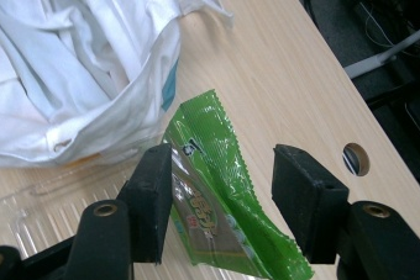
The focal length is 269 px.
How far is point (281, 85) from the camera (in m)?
0.371
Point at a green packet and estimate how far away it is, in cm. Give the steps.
Position in the image: (216, 185)
Edge pixels: (172, 120), (257, 277)
Size in the image = sqrt((257 - 172)^2 + (277 - 120)^2) = 179 px
True size ≈ 10.3 cm
Depth = focal length * true size / size in the image = 269 * 10.3 / 179 = 15.5 cm
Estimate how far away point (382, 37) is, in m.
1.519
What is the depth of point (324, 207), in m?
0.074
